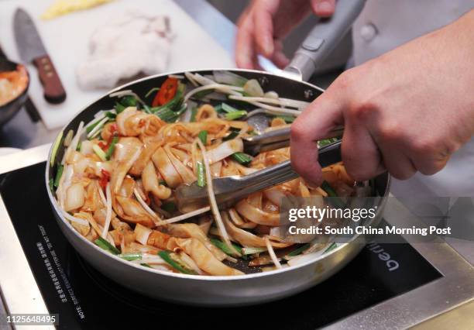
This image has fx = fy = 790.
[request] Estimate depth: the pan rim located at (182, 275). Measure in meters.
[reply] The pan rim located at (182, 275) sits about 0.546 m away.
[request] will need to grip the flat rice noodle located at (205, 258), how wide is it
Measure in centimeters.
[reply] Probably around 1.5 cm.
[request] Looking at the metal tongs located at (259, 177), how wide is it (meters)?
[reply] I'd estimate 0.044 m.
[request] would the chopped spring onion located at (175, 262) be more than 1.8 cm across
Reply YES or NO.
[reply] NO
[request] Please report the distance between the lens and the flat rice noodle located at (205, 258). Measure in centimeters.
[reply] Depth: 59.7 cm.
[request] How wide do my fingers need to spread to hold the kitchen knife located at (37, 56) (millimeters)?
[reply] 30 mm or so.
